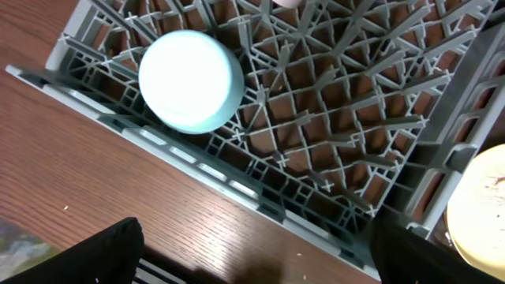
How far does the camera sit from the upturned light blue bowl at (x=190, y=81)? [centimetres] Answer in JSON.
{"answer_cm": 26.4}
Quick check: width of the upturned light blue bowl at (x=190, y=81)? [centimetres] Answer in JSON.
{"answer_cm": 11.1}
